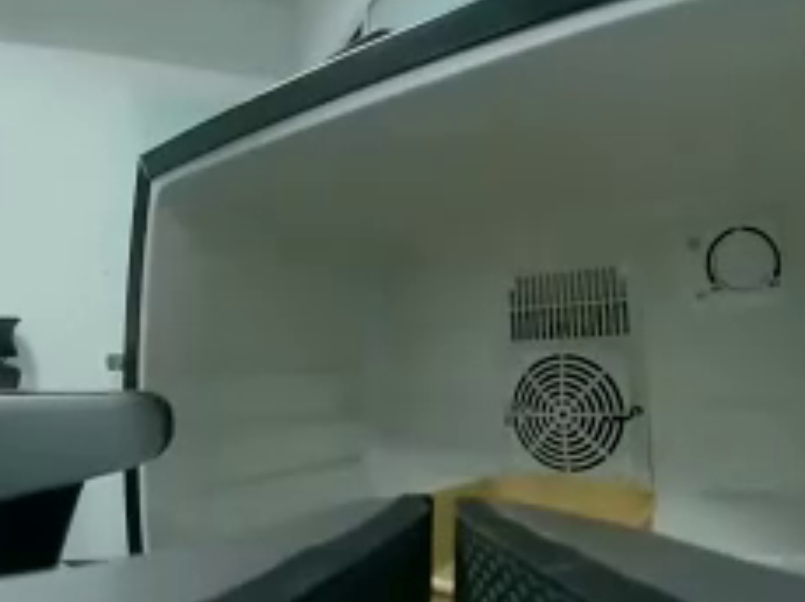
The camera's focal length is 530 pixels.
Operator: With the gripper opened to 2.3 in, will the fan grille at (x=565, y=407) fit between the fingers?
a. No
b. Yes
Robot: a.
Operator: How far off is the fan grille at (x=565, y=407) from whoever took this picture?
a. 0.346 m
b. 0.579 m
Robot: a.
